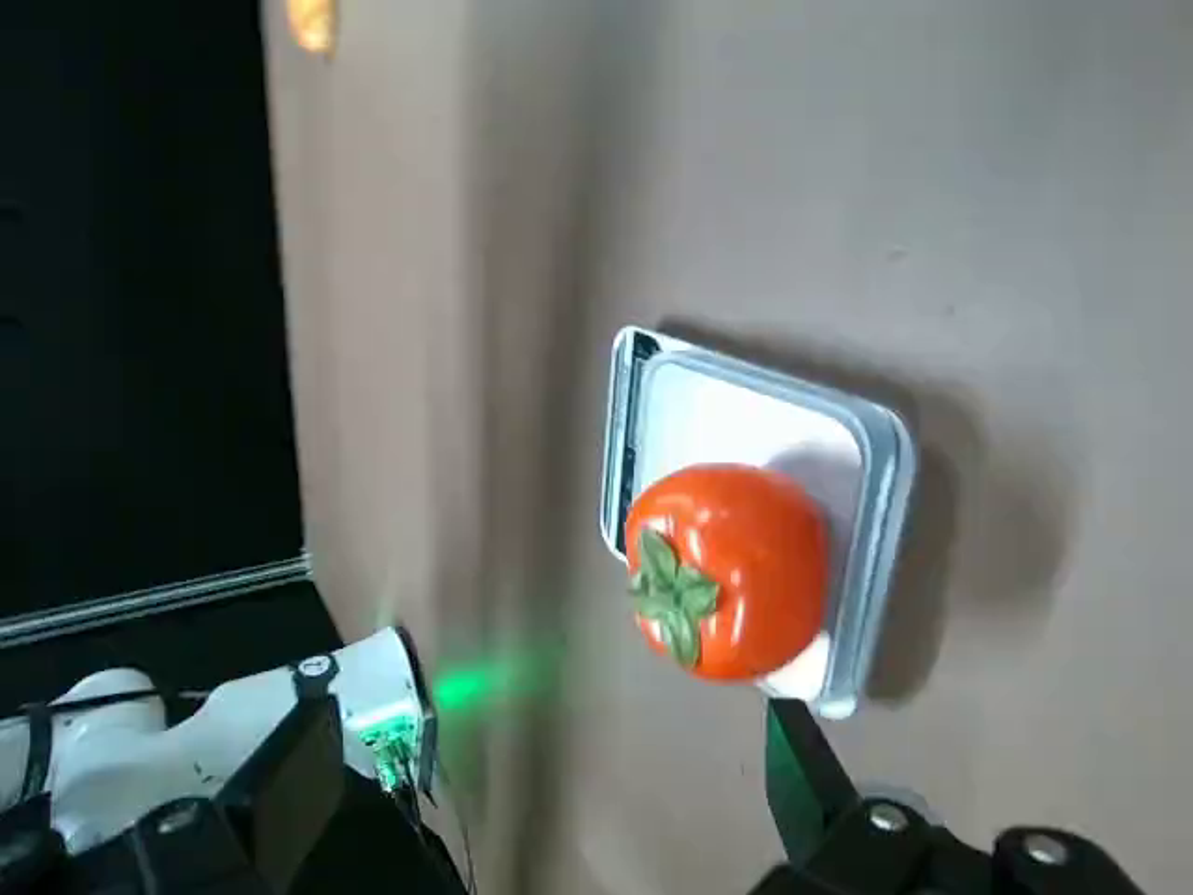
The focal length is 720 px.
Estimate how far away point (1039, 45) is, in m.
0.24
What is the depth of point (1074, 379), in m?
0.24
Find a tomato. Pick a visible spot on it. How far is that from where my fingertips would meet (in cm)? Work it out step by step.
Where the fingertips would meet: pixel (559, 703), depth ≈ 15.6 cm
Tomato: pixel (727, 541), depth ≈ 25.9 cm
Forward = object depth - fingertip depth = 25.9 - 15.6 = 10.3 cm
Right of the fingertips ≈ 5.5 cm
Down from the fingertips ≈ -2.2 cm
Straight-line distance = sqrt(forward^2 + right^2 + down^2) = sqrt(10.3^2 + 5.5^2 + (-2.2)^2) = 11.9 cm
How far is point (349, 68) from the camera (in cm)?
82.6
